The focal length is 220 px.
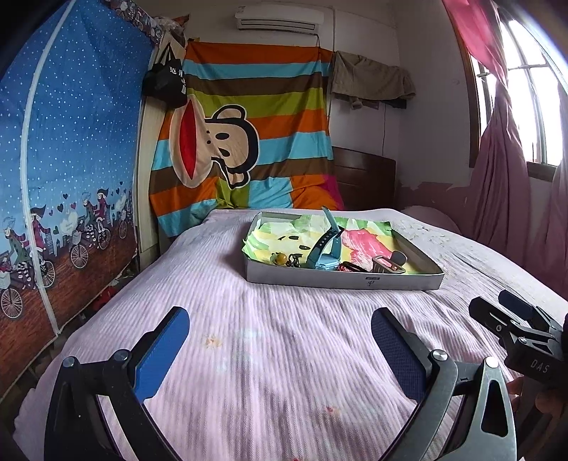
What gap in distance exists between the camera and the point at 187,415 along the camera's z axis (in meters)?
0.098

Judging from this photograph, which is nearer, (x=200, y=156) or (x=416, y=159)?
(x=200, y=156)

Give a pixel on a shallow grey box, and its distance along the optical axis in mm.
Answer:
[340, 278], 290 mm

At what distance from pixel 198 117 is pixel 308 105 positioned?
0.828 m

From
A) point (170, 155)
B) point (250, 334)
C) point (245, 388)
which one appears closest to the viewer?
point (245, 388)

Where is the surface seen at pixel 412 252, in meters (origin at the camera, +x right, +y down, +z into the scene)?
(0.290, 0.012, 0.418)

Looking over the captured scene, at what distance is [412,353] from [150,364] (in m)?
0.101

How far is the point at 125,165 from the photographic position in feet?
2.643

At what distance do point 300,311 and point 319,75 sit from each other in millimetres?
1931

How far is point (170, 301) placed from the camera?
19.1cm

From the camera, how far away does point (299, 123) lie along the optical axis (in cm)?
143.0

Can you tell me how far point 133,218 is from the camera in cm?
105.8

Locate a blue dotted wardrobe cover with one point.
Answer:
[71,141]

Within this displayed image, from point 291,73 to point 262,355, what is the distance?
76.40 inches

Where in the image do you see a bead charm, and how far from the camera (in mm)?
[280,257], 327 mm

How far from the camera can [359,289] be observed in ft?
0.980

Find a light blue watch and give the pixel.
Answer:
(321, 254)

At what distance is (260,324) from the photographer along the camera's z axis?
0.211m

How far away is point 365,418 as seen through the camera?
11.4cm

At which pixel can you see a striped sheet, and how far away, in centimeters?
[248,117], 141.5 centimeters

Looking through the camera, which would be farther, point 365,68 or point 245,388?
point 365,68

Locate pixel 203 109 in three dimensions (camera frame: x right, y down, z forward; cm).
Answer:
(-54.9, -98.1, 125.7)

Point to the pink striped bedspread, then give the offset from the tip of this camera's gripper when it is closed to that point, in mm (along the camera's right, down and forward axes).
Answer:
[248,308], offset (-34, 31, 95)
